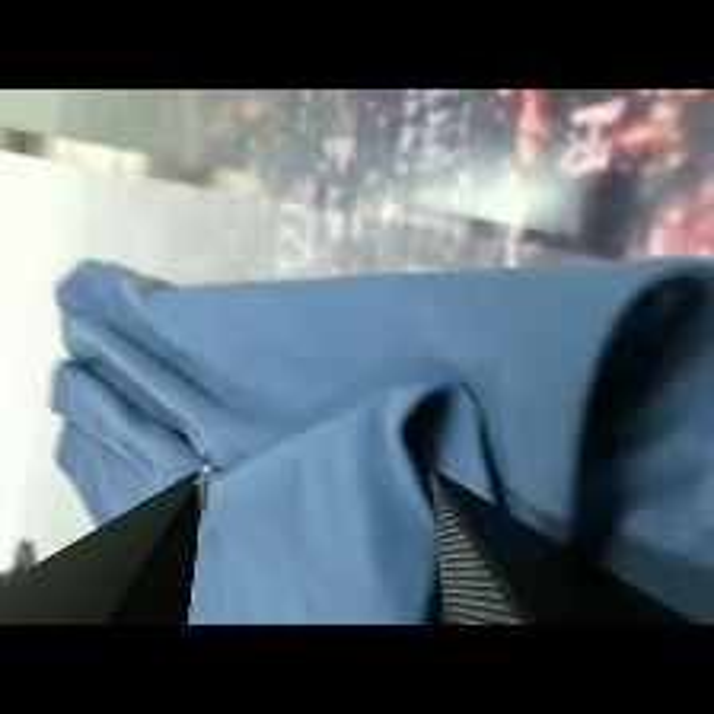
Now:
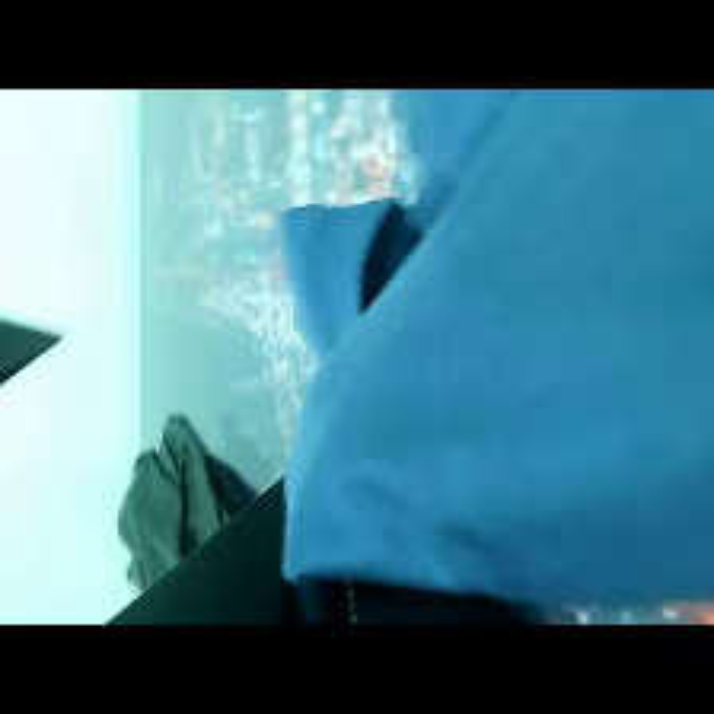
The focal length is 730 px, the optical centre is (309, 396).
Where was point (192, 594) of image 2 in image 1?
on the gripper
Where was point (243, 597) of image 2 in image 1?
on the gripper
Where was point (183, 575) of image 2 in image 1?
on the gripper
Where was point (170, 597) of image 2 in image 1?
on the gripper
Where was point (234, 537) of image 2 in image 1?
on the gripper
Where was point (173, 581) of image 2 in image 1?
on the gripper
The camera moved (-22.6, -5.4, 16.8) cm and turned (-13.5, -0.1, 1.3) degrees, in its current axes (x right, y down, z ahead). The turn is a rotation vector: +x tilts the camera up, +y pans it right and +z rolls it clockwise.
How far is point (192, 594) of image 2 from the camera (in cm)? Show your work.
Same point in image 1: it moves with the camera, so can't triangulate
Depth ≈ 10.7 cm
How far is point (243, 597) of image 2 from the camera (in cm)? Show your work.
Same point in image 1: it moves with the camera, so can't triangulate
Depth ≈ 10.6 cm
